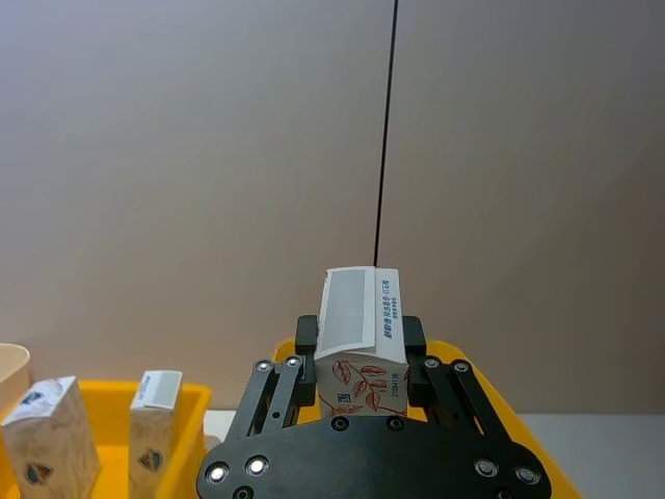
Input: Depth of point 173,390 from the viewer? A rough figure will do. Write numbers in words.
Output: three hundred sixty-one millimetres
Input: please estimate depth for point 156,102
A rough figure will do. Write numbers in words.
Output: four hundred twenty-five millimetres
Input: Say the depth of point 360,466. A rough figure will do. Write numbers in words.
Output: one hundred eight millimetres
